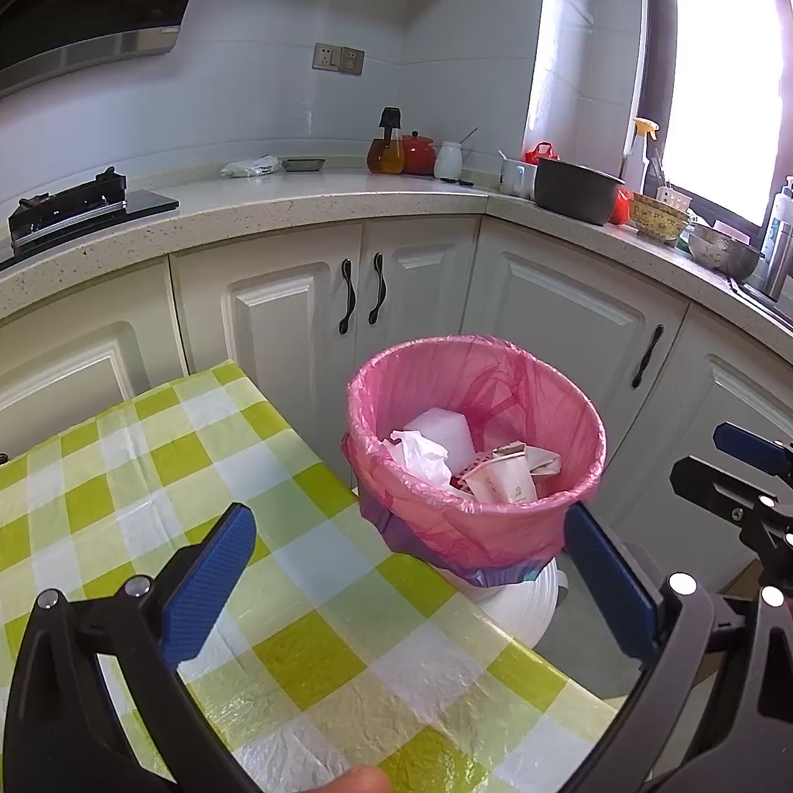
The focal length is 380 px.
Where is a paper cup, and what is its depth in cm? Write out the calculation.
Position in the image: (504, 485)
Endpoints: (470, 490), (530, 475)
Apparent span = sqrt((530 - 470)**2 + (490 - 475)**2) = 62 px
Physical span ~ 5.8 cm
Distance = focal length * physical span / apparent span = 380 * 5.8 / 62 = 35.5 cm
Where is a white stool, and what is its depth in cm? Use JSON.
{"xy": [522, 610], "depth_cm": 38.1}
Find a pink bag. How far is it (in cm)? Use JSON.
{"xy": [473, 531], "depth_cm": 24.7}
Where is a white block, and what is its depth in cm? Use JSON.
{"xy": [443, 427], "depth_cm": 40.2}
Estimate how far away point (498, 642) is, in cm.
22.7
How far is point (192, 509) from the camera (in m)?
0.277
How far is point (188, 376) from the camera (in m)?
0.419
